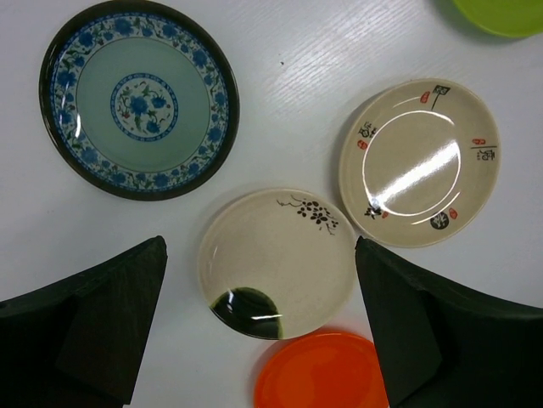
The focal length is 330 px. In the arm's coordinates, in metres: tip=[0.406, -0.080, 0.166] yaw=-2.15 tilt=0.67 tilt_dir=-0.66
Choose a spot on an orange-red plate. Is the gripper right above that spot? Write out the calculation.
Orange-red plate: at (328, 369)
Spot straight below the gripper: (254, 192)
Gap right in the image ≈ 0.076 m
Gap up in the image ≈ -0.197 m
Image right, in the arm's axes = (cos(yaw), sin(yaw)) = (cos(-2.15), sin(-2.15)) = (-0.547, -0.837)
Image up, in the arm's axes = (-sin(yaw), cos(yaw)) = (0.837, -0.547)
Move = gap right × image right + gap up × image up = 0.076 × (-0.547, -0.837) + (-0.197) × (0.837, -0.547) = (-0.206, 0.044) m
New position = tip + move = (0.406, -0.080) + (-0.206, 0.044) = (0.200, -0.036) m
Distance to move = √((-0.206)² + 0.044²) = 0.211 m
Lined up (within 0.02 m)? 0.211 ≥ 0.02, so no
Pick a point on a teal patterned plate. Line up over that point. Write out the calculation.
Teal patterned plate: at (140, 101)
Spot straight below the gripper: (254, 192)
Gap right in the image ≈ -0.092 m
Gap up in the image ≈ 0.076 m
Image right, in the arm's axes = (cos(yaw), sin(yaw)) = (cos(-2.15), sin(-2.15)) = (-0.547, -0.837)
Image up, in the arm's axes = (-sin(yaw), cos(yaw)) = (0.837, -0.547)
Move = gap right × image right + gap up × image up = -0.092 × (-0.547, -0.837) + 0.076 × (0.837, -0.547) = (0.114, 0.035) m
New position = tip + move = (0.406, -0.080) + (0.114, 0.035) = (0.520, -0.045) m
Distance to move = √(0.114² + 0.035²) = 0.119 m
Lined up before the move (within 0.02 m)? 0.119 ≥ 0.02, so no
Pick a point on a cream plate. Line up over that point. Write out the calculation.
Cream plate: at (419, 163)
Spot straight below the gripper: (254, 192)
Gap right in the image ≈ 0.154 m
Gap up in the image ≈ 0.022 m
Image right, in the arm's axes = (cos(yaw), sin(yaw)) = (cos(-2.15), sin(-2.15)) = (-0.547, -0.837)
Image up, in the arm's axes = (-sin(yaw), cos(yaw)) = (0.837, -0.547)
Move = gap right × image right + gap up × image up = 0.154 × (-0.547, -0.837) + 0.022 × (0.837, -0.547) = (-0.066, -0.141) m
New position = tip + move = (0.406, -0.080) + (-0.066, -0.141) = (0.340, -0.221) m
Distance to move = √((-0.066)² + (-0.141)²) = 0.156 m
Lined up before the move (within 0.02 m)? 0.156 ≥ 0.02, so no
